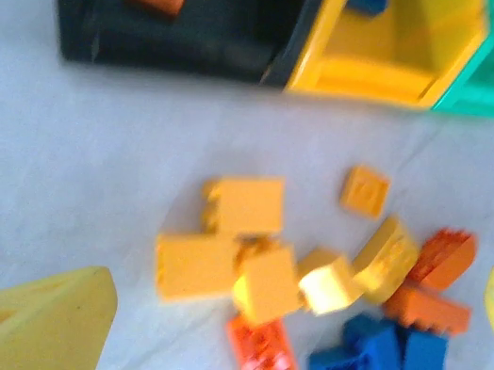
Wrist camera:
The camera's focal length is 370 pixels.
<question>The orange brick at (447, 254) left or right of gripper?</question>
<answer>Right.</answer>
<question>Can you tell me whether the yellow brick at (386, 259) or the yellow bin at (399, 56) is farther from the gripper's fingertips?</question>
<answer>The yellow bin.</answer>
<question>To be placed on the yellow bin at (399, 56), does the orange brick at (447, 254) have to go down or up in the frame?</question>
<answer>Up.</answer>
